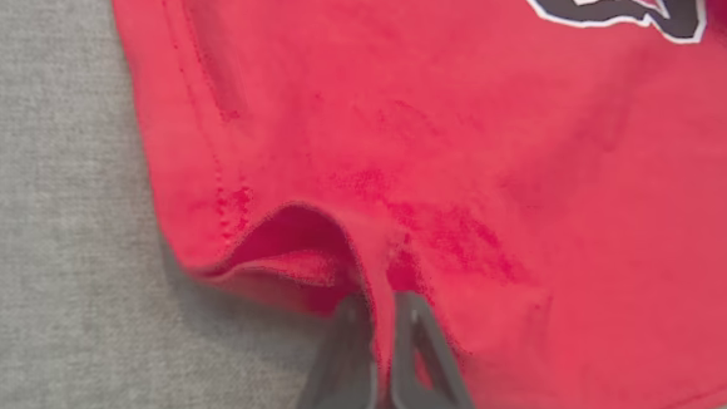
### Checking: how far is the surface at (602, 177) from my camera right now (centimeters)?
17.4 centimeters

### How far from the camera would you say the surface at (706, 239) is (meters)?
0.169 meters

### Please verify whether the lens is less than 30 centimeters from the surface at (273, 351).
yes

